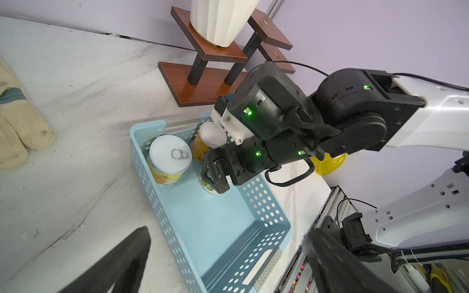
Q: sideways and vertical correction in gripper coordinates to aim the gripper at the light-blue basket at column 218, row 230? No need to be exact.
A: left: 0.02 m, down: 0.21 m
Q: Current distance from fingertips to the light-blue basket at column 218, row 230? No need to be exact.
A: approx 0.27 m
